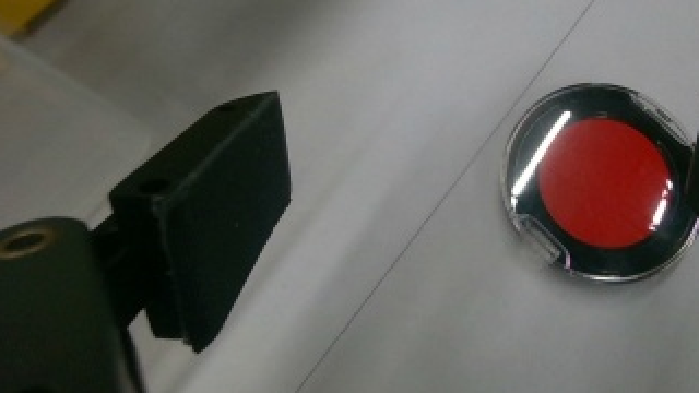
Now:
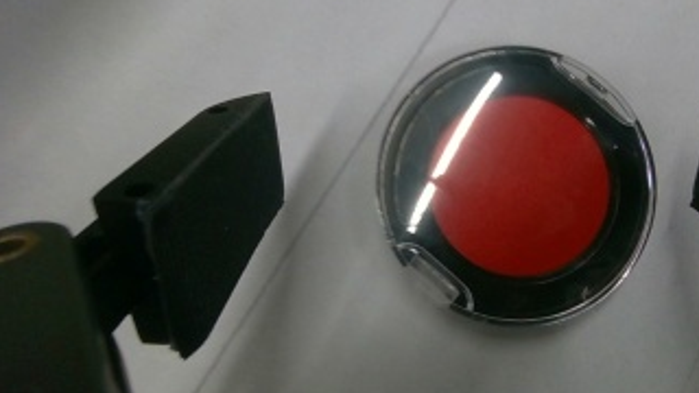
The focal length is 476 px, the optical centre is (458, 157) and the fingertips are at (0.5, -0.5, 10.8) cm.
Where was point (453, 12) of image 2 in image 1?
[555, 58]
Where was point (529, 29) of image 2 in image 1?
[613, 74]
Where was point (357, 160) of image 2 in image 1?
[483, 155]
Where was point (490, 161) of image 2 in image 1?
[582, 164]
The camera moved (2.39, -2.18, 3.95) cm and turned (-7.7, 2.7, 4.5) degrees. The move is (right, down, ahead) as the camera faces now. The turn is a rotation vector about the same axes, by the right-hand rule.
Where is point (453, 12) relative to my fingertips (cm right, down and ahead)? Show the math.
In image 1: (555, 58)
Lens distortion: small
With the camera's turn undone = (555, 58) rotated by (7.7, -2.7, -4.5) degrees = (524, -17)
Parallax in x = 524 - 453 = 71 px
Pixels from centre = 524 - 458 = 66 px
Depth = (focal length · move right - pixels from centre · move ahead) / parallax = (476 · 2.39 - 66 · 3.95) / 71 = (1137.64 - 260.7) / 71 = 876.94 / 71 = 12.4 cm
Right of the camera = (x - centre x) · depth / focal length = (453 - 458) · 12.4 / 476 = -0.1 cm
Down from the camera = (y - centre y) · depth / focal length = (12 - 157) · 12.4 / 476 = -3.8 cm
Offset = (right, down, depth) - fingertips = (-0.1, -3.8, 12.4) - (0.5, -0.5, 10.8) = (-0.6, -3.3, 1.6) cm
Between the fingers? no
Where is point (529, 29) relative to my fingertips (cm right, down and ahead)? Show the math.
In image 1: (613, 74)
Lens distortion: small
With the camera's turn undone = (613, 74) rotated by (7.7, -2.7, -4.5) degrees = (584, -4)
Parallax in x = 584 - 529 = 55 px
Pixels from centre = 584 - 458 = 126 px
Depth = (focal length · move right - pixels from centre · move ahead) / parallax = (476 · 2.39 - 126 · 3.95) / 55 = (1137.64 - 497.7) / 55 = 639.94 / 55 = 11.6 cm
Right of the camera = (x - centre x) · depth / focal length = (529 - 458) · 11.6 / 476 = 1.7 cm
Down from the camera = (y - centre y) · depth / focal length = (29 - 157) · 11.6 / 476 = -3.1 cm
Offset = (right, down, depth) - fingertips = (1.7, -3.1, 11.6) - (0.5, -0.5, 10.8) = (1.2, -2.6, 0.8) cm
Between the fingers? no
